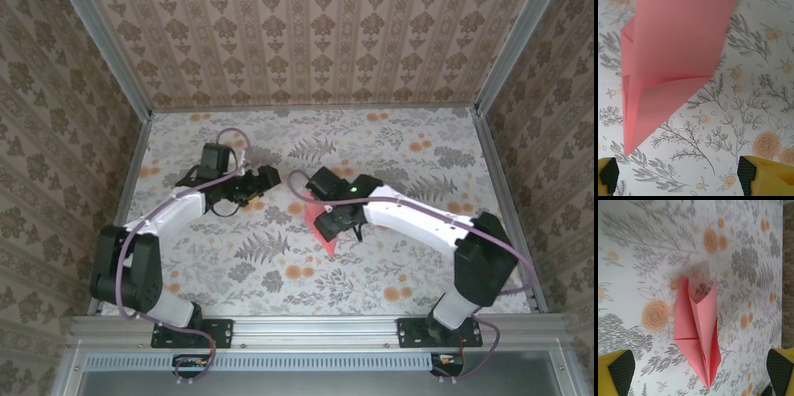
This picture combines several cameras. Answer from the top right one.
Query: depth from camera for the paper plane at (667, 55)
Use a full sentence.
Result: The paper plane at (667, 55) sits 16.9 cm from the camera.
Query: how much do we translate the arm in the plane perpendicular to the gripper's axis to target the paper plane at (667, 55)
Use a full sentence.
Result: Pointing the fingers straight at the paper plane at (667, 55) calls for a shift of 1.0 cm left and 4.3 cm up.
